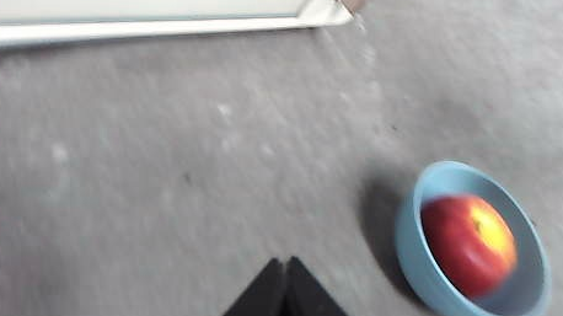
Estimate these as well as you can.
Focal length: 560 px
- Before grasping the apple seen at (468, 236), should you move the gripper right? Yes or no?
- yes
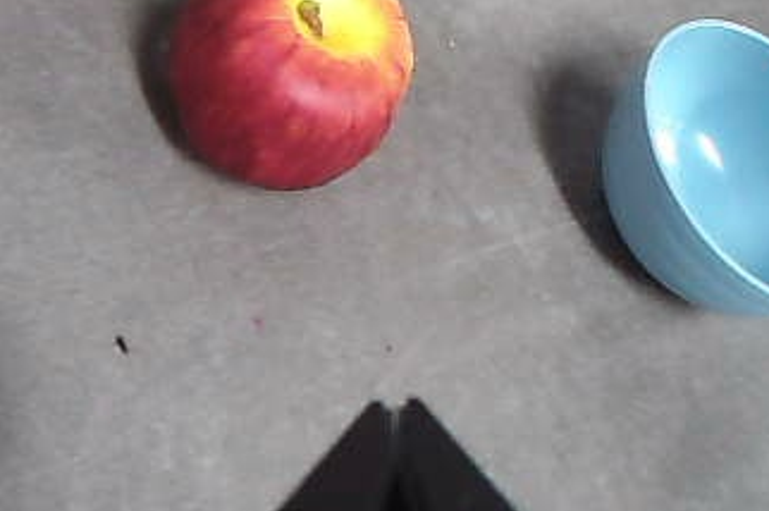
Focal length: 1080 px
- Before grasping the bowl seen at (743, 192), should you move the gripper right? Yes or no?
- yes
